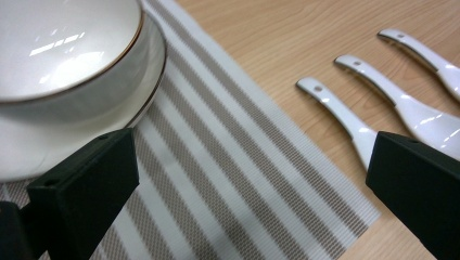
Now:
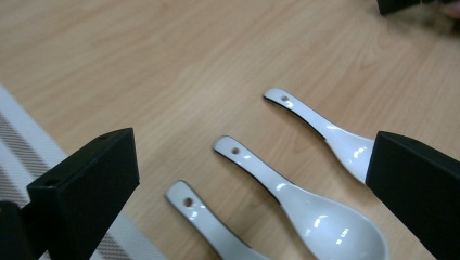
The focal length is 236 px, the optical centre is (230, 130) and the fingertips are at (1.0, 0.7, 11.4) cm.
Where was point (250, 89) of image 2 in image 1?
[365, 27]
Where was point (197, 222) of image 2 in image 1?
[329, 103]
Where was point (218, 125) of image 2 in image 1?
[338, 47]
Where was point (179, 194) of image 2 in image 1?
[310, 83]
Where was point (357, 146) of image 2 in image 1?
out of view
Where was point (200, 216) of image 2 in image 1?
[330, 99]
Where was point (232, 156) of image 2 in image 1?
[355, 66]
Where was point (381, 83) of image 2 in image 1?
out of view
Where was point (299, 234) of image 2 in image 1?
[409, 128]
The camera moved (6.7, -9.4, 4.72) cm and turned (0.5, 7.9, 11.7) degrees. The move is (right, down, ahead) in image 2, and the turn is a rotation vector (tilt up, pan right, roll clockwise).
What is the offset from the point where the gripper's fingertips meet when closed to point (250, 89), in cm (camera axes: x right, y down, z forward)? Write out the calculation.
Same point in image 1: (365, 27)
Lens distortion: small
Without the rotation = (365, 27) rotated by (-0.5, -7.9, -11.7) degrees = (303, 15)
Disparity in y = 15 - 89 = -74 px
Pixels from centre = 15 - 130 = -115 px
Depth = (focal length × move down - pixels from centre × move ahead) / disparity = (236 × (-9.4) - (-115) × 4.72) / (-74) = (-2218.4 - (-542.8)) / (-74) = -1675.6 / (-74) = 22.6 cm
Right of the camera = (x - centre x) × depth / focal length = (250 - 230) × 22.6 / 236 = 1.9 cm
Down from the camera = (y - centre y) × depth / focal length = (89 - 130) × 22.6 / 236 = -3.9 cm
Offset = (right, down, depth) - fingertips = (1.9, -3.9, 22.6) - (1.0, 0.7, 11.4) = (0.9, -4.6, 11.2) cm
Between the fingers? no
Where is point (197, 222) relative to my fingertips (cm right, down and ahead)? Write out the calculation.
Same point in image 1: (329, 103)
Lens distortion: small
Without the rotation = (329, 103) rotated by (-0.5, -7.9, -11.7) degrees = (286, 91)
Disparity in y = 91 - 222 = -131 px
Pixels from centre = 91 - 130 = -39 px
Depth = (focal length × move down - pixels from centre × move ahead) / disparity = (236 × (-9.4) - (-39) × 4.72) / (-131) = (-2218.4 - (-184.08)) / (-131) = -2034.32 / (-131) = 15.5 cm
Right of the camera = (x - centre x) × depth / focal length = (197 - 230) × 15.5 / 236 = -2.2 cm
Down from the camera = (y - centre y) × depth / focal length = (222 - 130) × 15.5 / 236 = 6.0 cm
Offset = (right, down, depth) - fingertips = (-2.2, 6.0, 15.5) - (1.0, 0.7, 11.4) = (-3.2, 5.3, 4.1) cm
Between the fingers? no
